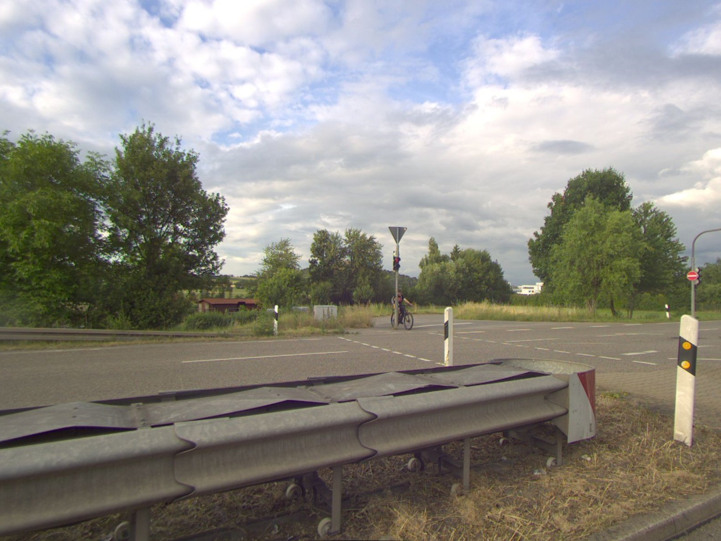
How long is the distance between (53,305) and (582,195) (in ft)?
108

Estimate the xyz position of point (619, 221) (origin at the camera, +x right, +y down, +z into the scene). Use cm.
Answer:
(1889, -343, 3232)

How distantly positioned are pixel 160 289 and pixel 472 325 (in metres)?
12.7

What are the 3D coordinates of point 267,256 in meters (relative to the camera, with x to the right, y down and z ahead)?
(-15.11, -2.19, 72.66)

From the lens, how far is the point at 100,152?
49.0 feet

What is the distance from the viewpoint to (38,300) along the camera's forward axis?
1437cm

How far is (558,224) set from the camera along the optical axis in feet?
123

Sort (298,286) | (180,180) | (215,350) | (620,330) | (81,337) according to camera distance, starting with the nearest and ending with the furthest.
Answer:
(215,350)
(81,337)
(180,180)
(620,330)
(298,286)

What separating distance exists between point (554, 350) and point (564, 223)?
24501 millimetres

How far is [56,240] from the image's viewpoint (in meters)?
14.0

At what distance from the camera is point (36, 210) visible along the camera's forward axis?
1383 centimetres

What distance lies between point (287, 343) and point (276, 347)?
0.78 meters

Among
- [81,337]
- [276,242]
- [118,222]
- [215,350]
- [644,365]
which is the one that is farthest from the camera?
[276,242]

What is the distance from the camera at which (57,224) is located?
44.2 feet

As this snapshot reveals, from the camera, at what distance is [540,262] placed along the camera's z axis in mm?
37488

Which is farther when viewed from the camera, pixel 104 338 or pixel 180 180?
pixel 180 180

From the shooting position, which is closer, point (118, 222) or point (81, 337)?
point (81, 337)

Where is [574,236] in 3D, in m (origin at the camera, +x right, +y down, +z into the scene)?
(15.49, -2.39, 32.09)

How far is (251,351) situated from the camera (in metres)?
10.5

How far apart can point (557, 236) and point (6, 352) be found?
3689cm

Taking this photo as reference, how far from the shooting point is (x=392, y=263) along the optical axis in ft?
63.5

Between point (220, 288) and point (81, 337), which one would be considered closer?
point (81, 337)

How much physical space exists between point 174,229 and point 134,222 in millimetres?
1354
